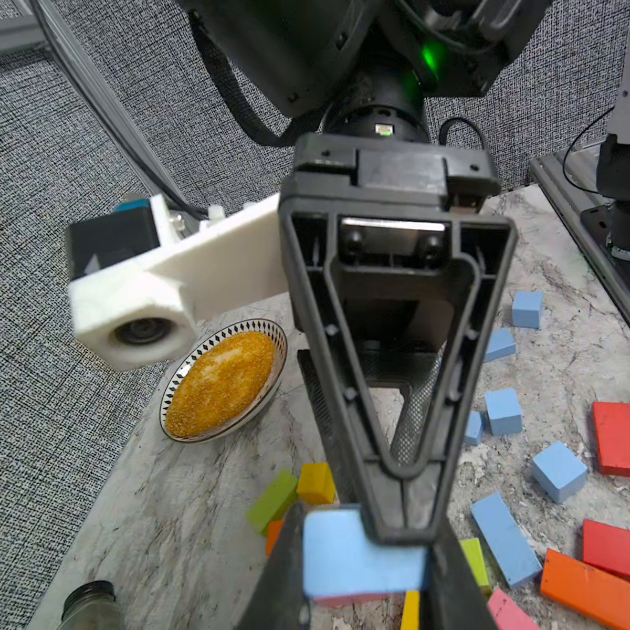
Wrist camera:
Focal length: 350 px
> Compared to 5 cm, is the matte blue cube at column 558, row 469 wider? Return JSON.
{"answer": false}
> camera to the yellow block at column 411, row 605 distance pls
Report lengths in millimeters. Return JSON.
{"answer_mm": 62}
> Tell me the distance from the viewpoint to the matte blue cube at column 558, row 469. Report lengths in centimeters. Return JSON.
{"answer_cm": 28.7}
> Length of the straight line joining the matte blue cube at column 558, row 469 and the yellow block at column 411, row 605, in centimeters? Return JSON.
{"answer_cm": 28.1}
